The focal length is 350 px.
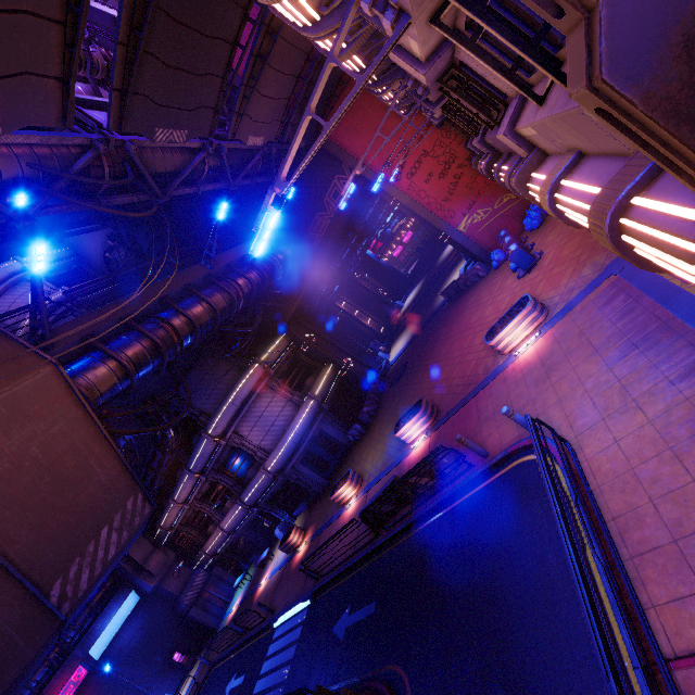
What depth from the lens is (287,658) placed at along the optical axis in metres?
14.9

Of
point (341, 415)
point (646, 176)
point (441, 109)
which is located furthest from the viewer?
point (341, 415)

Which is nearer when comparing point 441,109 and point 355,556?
point 441,109

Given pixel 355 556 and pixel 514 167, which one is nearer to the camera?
pixel 514 167

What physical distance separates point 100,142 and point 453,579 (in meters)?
14.8

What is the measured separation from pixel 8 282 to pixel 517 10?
38.5 meters

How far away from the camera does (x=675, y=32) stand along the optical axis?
1.20 m

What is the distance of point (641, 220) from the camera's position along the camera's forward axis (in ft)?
7.75

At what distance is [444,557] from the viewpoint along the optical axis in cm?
978

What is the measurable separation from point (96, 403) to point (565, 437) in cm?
1256

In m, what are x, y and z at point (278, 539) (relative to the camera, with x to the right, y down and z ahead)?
(-5.71, 15.87, 28.78)

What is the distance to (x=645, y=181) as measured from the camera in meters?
2.48

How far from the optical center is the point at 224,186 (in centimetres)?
1667

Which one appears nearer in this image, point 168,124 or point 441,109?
point 168,124

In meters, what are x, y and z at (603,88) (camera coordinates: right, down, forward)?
(0.98, -1.00, 1.34)

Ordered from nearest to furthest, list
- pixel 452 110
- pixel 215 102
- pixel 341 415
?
pixel 215 102, pixel 452 110, pixel 341 415

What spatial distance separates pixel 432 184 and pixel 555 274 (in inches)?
366

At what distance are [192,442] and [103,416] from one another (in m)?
15.3

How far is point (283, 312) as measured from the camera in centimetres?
2777

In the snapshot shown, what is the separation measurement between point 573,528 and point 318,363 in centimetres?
2365

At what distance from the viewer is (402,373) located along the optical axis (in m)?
24.4

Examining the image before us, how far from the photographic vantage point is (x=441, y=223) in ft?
65.7

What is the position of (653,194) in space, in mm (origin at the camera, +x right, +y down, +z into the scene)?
(2081, -1038, 2365)
